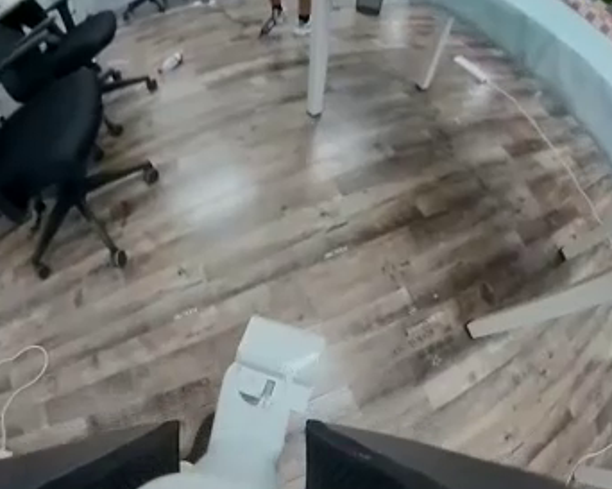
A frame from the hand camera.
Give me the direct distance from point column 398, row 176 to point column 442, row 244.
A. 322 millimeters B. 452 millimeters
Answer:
A
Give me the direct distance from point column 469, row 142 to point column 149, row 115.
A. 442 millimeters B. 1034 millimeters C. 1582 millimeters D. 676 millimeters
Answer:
C
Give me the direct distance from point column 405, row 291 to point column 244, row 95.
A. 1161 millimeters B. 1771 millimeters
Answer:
A
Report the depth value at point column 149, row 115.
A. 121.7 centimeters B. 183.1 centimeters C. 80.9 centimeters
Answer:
A
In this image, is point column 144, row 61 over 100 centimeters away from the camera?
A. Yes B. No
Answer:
A
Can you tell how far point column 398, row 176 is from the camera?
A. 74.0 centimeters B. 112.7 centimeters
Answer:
B
